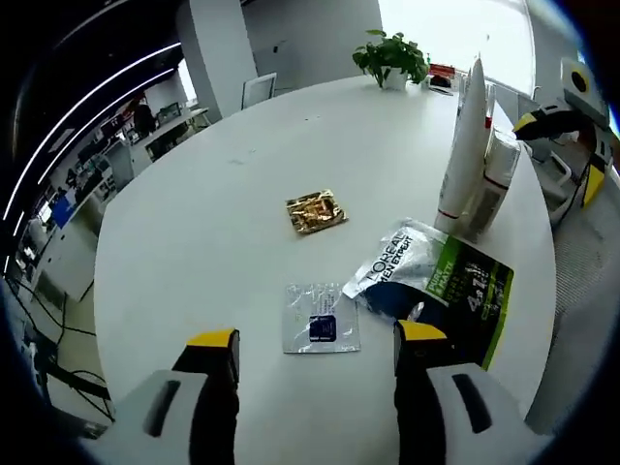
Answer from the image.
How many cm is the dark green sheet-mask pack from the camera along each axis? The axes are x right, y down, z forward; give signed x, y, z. (11.0, 4.7, 15.8)
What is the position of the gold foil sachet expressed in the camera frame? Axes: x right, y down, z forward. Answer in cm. (0.0, -2.6, 24.9)
